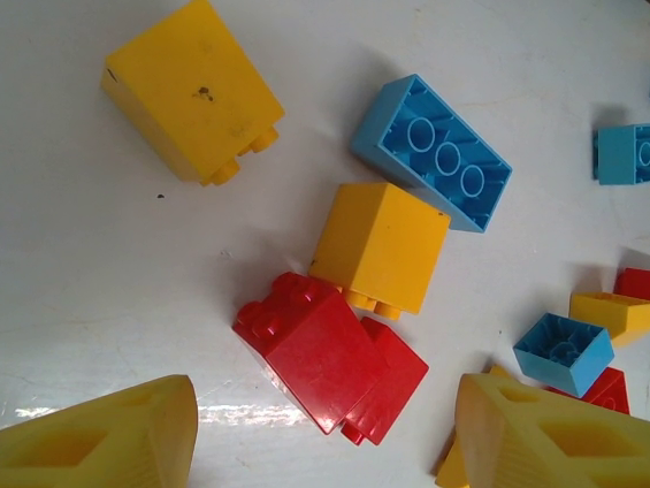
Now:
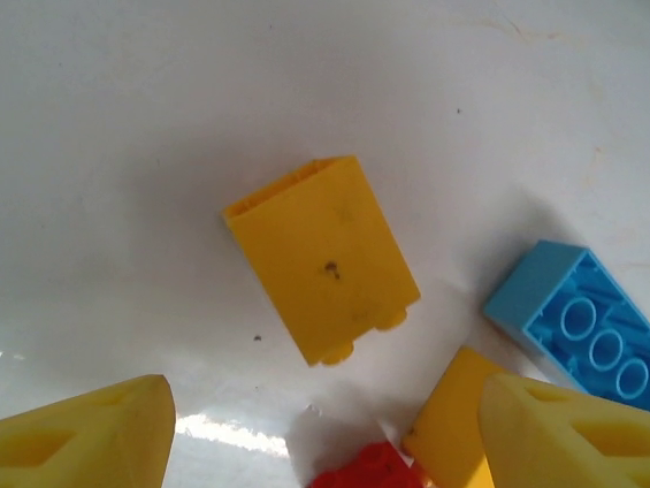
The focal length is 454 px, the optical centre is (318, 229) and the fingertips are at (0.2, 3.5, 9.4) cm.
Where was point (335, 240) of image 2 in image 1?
[203, 68]
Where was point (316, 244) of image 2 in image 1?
[188, 72]
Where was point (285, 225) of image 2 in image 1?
[157, 57]
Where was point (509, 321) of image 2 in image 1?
[369, 145]
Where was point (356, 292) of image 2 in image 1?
[229, 111]
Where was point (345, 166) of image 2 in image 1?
[196, 3]
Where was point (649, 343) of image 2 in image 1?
[480, 152]
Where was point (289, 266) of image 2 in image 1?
[167, 93]
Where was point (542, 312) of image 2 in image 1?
[390, 129]
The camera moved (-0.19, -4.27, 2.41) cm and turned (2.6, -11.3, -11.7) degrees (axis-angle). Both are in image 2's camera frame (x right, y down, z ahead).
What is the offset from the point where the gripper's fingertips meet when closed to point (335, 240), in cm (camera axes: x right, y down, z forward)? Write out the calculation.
Same point in image 1: (203, 68)
Lens distortion: small
With the camera's turn undone = (203, 68) rotated by (-2.6, 11.3, 11.7) degrees = (327, 84)
Parallax in y = 84 − 240 = -156 px
Pixels from centre = 84 − 229 = -145 px
Depth = (focal length × move down − pixels from centre × move ahead) / parallax = (454 × (-4.27) − (-145) × 2.41) / (-156) = (-1938.58 − (-349.45)) / (-156) = -1589.13 / (-156) = 10.2 cm
Right of the camera = (x − centre x) × depth / focal length = (335 − 318) × 10.2 / 454 = 0.4 cm
Down from the camera = (y − centre y) × depth / focal length = (240 − 229) × 10.2 / 454 = 0.2 cm
From the fingertips = (right, down, depth) − fingertips = (0.4, 0.2, 10.2) − (0.2, 3.5, 9.4) = (0.2, -3.3, 0.8) cm
Is that point where the fingertips would close? no
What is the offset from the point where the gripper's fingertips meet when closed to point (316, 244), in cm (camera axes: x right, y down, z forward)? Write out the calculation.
Same point in image 1: (188, 72)
Lens distortion: small
With the camera's turn undone = (188, 72) rotated by (-2.6, 11.3, 11.7) degrees = (312, 86)
Parallax in y = 86 − 244 = -158 px
Pixels from centre = 86 − 229 = -143 px
Depth = (focal length × move down − pixels from centre × move ahead) / parallax = (454 × (-4.27) − (-143) × 2.41) / (-158) = (-1938.58 − (-344.63)) / (-158) = -1593.95 / (-158) = 10.1 cm
Right of the camera = (x − centre x) × depth / focal length = (316 − 318) × 10.1 / 454 = 0.0 cm
Down from the camera = (y − centre y) × depth / focal length = (244 − 229) × 10.1 / 454 = 0.3 cm
From the fingertips = (right, down, depth) − fingertips = (0.0, 0.3, 10.1) − (0.2, 3.5, 9.4) = (-0.2, -3.2, 0.7) cm
Is that point where the fingertips would close? no
